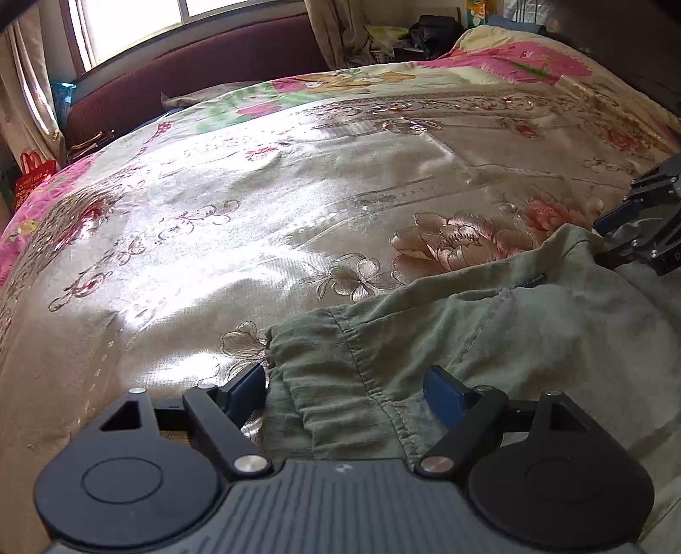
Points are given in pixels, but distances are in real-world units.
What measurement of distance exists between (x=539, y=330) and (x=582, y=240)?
0.103 m

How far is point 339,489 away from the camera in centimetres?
5.3

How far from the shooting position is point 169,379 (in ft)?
0.492

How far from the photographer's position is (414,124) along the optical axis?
393 millimetres

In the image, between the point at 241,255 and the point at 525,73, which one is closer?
the point at 241,255

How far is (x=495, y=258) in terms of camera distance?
0.215 m

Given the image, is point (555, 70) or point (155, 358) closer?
point (155, 358)

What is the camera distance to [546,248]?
7.68 inches

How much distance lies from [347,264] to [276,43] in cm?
183.7

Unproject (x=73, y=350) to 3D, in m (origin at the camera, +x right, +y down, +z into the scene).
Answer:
(-0.190, 0.039, 0.161)

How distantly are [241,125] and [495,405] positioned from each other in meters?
0.580

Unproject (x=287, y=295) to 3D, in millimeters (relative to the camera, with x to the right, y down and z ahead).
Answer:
(-35, 0, 201)

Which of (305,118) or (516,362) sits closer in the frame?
(516,362)

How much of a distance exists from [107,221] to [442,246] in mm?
363

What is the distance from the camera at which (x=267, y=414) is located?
0.127 m

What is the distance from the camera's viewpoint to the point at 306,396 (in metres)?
0.129

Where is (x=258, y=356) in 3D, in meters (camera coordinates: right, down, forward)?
(-0.045, 0.033, 0.165)

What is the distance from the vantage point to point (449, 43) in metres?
0.997

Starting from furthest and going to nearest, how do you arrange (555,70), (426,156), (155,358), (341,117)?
(555,70) → (341,117) → (426,156) → (155,358)

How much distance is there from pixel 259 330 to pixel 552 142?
1.662 ft

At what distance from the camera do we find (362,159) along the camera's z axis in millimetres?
329

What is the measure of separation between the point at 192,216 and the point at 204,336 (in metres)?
0.161

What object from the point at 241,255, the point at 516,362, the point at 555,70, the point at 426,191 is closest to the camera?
the point at 516,362
